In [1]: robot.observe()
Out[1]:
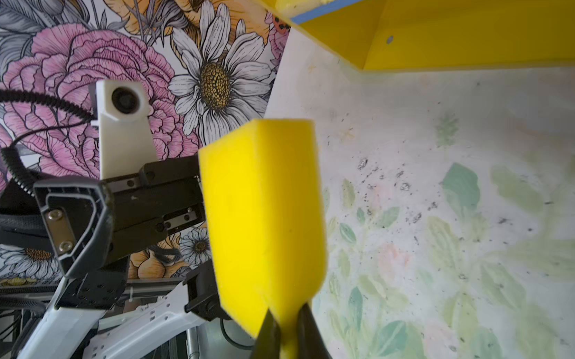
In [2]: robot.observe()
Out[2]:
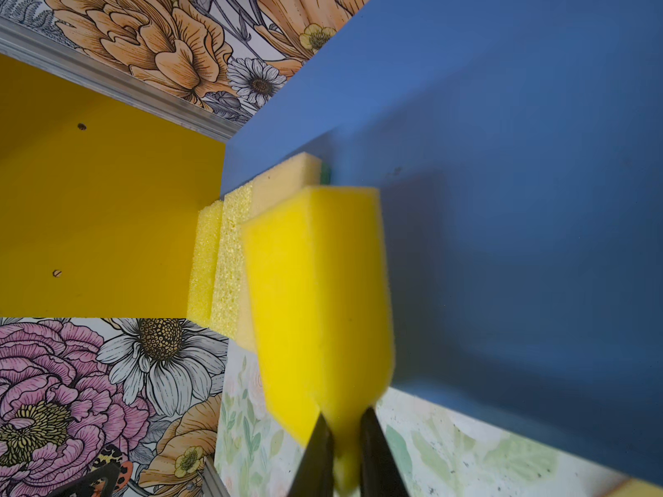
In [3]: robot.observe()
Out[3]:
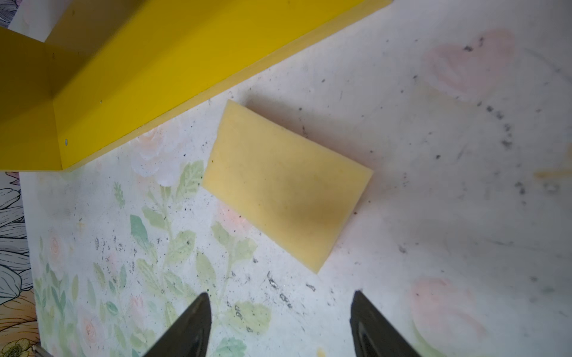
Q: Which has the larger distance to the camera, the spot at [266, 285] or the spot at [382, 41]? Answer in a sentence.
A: Seen from the camera, of the spot at [266, 285] and the spot at [382, 41] the further one is the spot at [266, 285].
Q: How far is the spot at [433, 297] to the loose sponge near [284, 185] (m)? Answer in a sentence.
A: Taking depth into account, the spot at [433, 297] and the loose sponge near [284, 185] are 0.108 m apart.
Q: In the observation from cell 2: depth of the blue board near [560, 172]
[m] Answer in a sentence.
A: The blue board near [560, 172] appears at a camera distance of 0.083 m.
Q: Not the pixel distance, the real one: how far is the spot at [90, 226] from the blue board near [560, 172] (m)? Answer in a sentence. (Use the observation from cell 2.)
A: As the crow flies, the spot at [90, 226] to the blue board near [560, 172] is 0.352 m.
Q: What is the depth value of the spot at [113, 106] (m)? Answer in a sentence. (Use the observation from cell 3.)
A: The spot at [113, 106] lies at roughly 0.242 m from the camera.
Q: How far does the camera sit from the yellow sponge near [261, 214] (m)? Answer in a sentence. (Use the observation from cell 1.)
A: From the lens, the yellow sponge near [261, 214] is about 0.075 m away.
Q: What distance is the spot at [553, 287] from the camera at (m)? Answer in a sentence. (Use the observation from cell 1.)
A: The estimated depth of the spot at [553, 287] from the camera is 0.167 m.
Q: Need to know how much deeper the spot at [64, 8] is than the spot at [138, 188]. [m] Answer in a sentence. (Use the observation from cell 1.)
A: Subtracting the depth of the spot at [138, 188] from that of the spot at [64, 8] gives 0.217 m.
